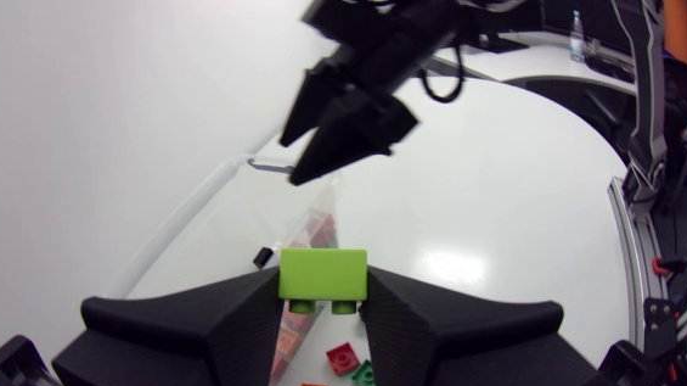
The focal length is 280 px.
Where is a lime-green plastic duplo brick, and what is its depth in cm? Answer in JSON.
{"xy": [321, 272], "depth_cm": 9.5}
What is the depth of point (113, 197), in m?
0.441
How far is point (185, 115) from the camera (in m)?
0.559
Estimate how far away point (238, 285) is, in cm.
7.1
